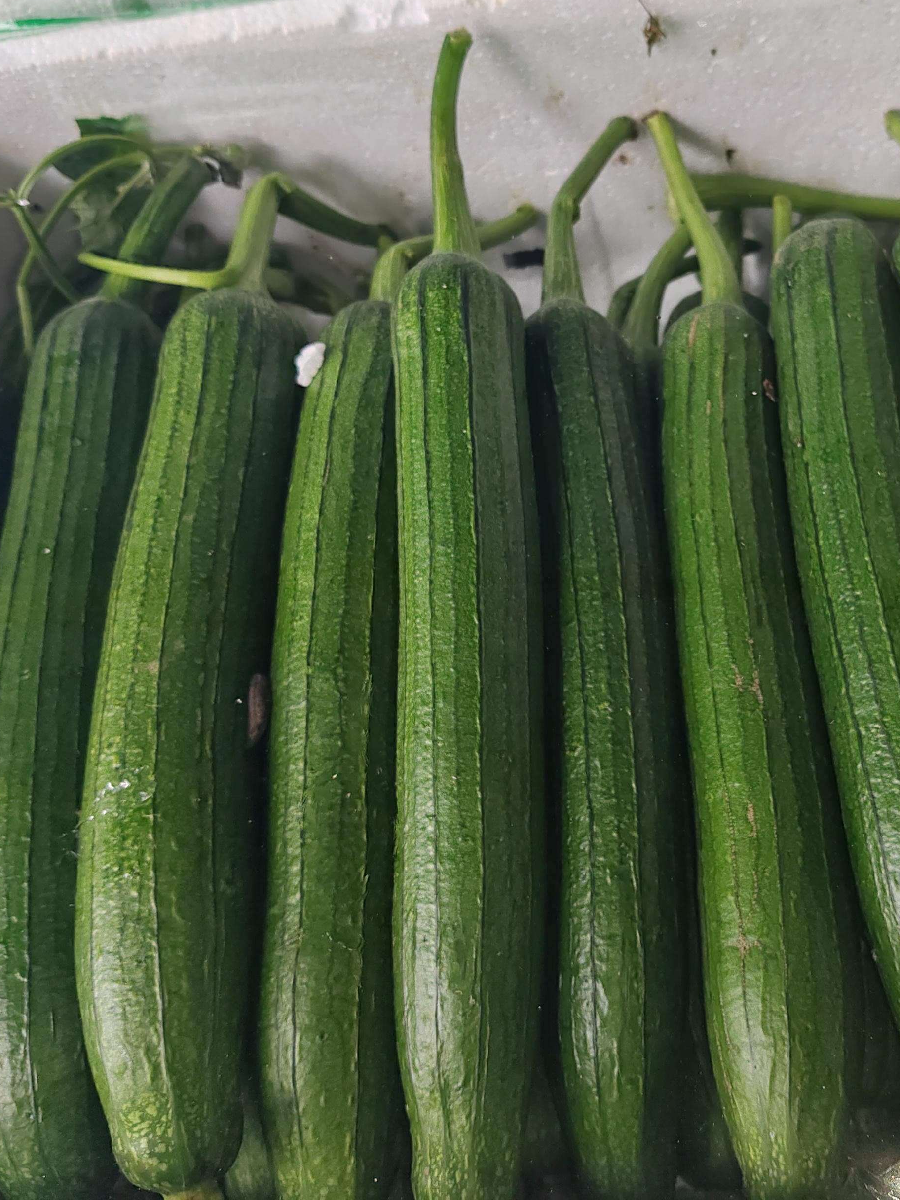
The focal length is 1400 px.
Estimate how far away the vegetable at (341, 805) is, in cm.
48.0
